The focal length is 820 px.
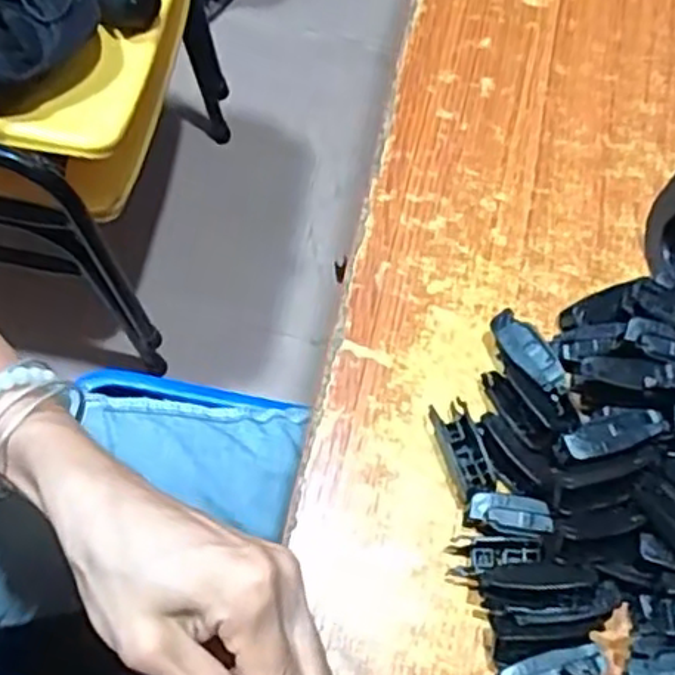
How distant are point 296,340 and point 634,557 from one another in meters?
0.73

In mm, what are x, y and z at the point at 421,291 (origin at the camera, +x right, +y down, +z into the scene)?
(43, -23, 435)

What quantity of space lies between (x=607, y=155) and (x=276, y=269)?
65.8 centimetres

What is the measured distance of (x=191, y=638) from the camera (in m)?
0.27

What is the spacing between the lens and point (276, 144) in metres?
1.17

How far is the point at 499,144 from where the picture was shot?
48.0 cm

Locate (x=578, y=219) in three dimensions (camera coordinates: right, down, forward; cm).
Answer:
(13.0, -6.3, 46.5)

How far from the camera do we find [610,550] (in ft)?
1.20

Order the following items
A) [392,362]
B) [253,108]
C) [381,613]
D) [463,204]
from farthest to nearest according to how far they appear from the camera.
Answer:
1. [253,108]
2. [463,204]
3. [392,362]
4. [381,613]

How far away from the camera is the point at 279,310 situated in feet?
3.54

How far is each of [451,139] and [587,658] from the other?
0.28 metres

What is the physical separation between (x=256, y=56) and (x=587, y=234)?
85.4 centimetres

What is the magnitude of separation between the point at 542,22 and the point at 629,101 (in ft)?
0.23

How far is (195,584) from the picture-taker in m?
0.26

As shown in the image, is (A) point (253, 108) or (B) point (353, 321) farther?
(A) point (253, 108)

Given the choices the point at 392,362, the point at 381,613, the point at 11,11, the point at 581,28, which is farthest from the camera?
the point at 11,11

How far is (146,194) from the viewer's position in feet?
3.78

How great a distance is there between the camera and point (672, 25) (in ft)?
1.74

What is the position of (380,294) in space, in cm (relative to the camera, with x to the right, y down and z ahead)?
(2.2, -2.1, 43.0)

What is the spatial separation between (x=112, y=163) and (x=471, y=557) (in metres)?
0.51

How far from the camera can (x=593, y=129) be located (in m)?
0.49

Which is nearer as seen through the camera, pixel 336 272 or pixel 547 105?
pixel 547 105
